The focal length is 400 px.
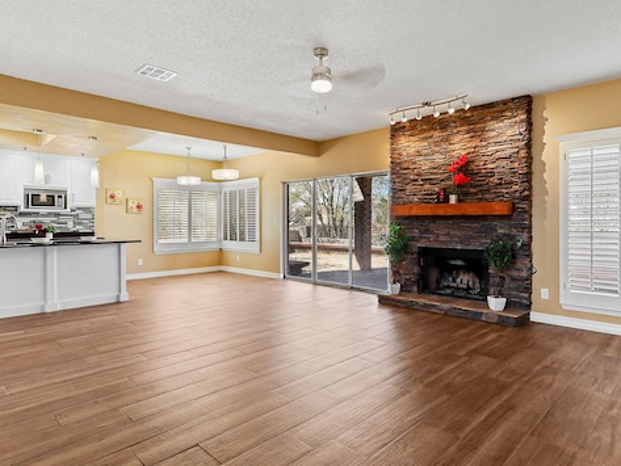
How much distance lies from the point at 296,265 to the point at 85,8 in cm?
632

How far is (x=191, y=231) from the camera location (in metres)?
10.1

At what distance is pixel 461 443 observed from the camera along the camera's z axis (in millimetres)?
2242

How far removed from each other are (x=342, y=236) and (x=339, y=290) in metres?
1.04

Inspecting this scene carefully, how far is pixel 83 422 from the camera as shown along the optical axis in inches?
104

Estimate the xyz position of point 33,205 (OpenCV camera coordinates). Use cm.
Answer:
(-524, -54, 793)

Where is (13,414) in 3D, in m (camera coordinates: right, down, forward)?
(-1.94, 1.19, 2.79)

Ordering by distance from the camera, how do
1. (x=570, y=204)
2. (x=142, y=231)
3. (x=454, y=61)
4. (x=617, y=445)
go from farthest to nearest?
(x=142, y=231) → (x=570, y=204) → (x=454, y=61) → (x=617, y=445)

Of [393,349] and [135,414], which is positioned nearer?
[135,414]

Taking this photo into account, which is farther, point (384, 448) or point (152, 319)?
point (152, 319)

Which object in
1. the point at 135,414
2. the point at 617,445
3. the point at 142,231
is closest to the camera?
the point at 617,445

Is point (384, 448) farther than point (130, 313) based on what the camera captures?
No

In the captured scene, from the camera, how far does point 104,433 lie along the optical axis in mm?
2492

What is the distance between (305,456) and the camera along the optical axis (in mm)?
2178

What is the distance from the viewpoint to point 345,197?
7472mm

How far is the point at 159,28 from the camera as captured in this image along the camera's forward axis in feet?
10.8

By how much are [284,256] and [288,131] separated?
292 cm

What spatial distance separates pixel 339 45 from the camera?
351cm

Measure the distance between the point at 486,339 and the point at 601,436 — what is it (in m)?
1.92

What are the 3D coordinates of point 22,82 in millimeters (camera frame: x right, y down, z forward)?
(-3149, -1670, 4559)

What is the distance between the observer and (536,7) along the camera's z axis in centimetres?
277

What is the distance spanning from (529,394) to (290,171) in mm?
6582

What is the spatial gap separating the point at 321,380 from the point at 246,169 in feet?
23.9
